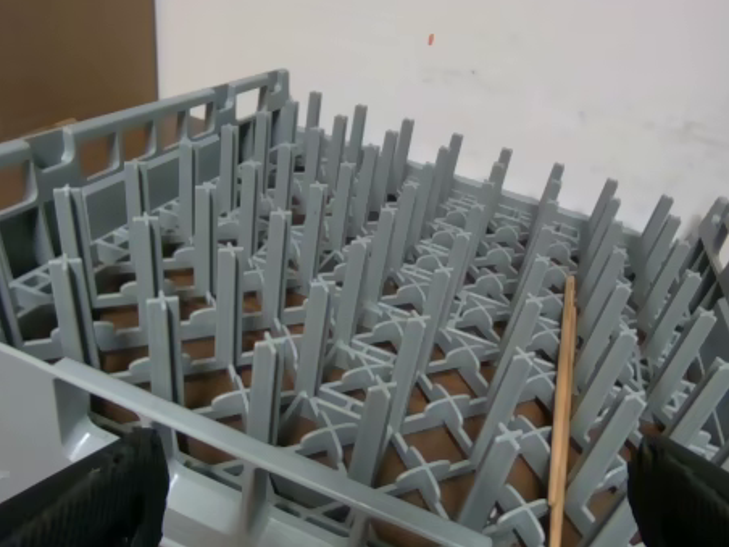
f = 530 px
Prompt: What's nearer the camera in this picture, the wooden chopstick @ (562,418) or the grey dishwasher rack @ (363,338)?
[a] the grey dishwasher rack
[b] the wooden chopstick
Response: b

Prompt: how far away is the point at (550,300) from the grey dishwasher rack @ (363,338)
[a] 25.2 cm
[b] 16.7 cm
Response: b

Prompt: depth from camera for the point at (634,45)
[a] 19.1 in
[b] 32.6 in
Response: a

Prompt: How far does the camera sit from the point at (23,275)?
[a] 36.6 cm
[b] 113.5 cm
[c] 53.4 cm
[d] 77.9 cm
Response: a

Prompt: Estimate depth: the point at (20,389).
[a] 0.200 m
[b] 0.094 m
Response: a

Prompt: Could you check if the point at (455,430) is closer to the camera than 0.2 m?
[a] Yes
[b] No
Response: b

